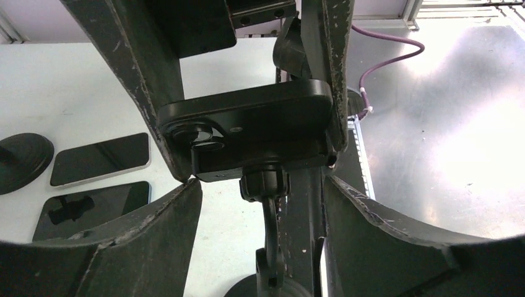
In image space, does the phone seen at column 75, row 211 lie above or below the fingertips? below
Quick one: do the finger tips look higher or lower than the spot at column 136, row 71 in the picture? lower
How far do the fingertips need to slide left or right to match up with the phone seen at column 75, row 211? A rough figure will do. left by 26 cm
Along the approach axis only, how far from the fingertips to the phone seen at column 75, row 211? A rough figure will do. 8 cm
